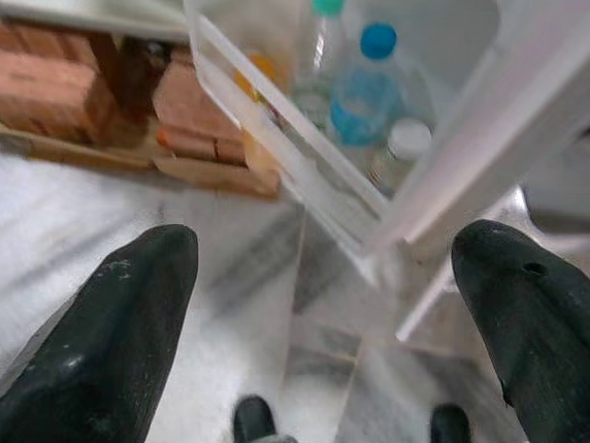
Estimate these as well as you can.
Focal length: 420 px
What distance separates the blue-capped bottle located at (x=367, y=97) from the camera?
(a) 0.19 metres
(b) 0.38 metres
(b) 0.38 metres

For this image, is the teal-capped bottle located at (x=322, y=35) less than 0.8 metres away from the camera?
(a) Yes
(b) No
(a) Yes

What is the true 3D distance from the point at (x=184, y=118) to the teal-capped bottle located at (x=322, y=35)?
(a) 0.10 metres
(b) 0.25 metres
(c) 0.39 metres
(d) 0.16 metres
(c) 0.39 metres

